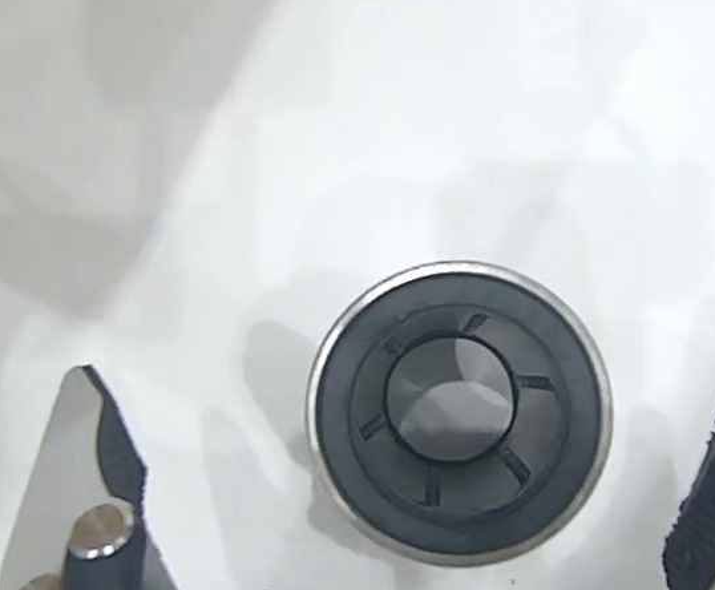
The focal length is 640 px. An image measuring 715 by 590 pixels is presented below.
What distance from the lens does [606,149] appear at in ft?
0.560

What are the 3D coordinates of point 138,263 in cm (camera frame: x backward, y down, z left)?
(-18.8, -0.8, 6.2)

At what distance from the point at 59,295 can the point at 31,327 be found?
0.012 meters

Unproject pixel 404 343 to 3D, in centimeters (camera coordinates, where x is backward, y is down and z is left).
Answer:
(-11.2, 0.9, -0.8)

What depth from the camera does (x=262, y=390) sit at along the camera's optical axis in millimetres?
178

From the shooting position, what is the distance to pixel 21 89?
0.658 feet

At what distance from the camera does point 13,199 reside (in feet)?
0.645

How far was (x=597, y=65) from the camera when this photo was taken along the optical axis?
0.174 meters

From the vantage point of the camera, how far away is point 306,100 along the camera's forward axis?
7.33 inches

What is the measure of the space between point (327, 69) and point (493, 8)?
0.050 metres

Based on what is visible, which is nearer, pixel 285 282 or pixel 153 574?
pixel 153 574

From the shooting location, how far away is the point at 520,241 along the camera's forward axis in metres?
0.172

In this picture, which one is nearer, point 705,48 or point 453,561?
point 453,561

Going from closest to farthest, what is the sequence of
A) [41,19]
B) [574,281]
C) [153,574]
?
[153,574]
[574,281]
[41,19]

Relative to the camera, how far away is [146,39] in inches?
7.72

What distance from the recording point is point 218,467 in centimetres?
17.7

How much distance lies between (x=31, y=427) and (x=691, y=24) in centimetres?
22.0

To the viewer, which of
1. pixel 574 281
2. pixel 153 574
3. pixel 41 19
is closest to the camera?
pixel 153 574

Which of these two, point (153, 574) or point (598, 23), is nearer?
point (153, 574)

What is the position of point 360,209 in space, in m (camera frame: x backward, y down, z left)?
(-0.180, -0.023, -0.001)

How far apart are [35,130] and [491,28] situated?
0.446 ft

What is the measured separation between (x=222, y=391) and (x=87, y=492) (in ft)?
0.290

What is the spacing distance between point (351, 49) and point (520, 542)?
0.471 feet
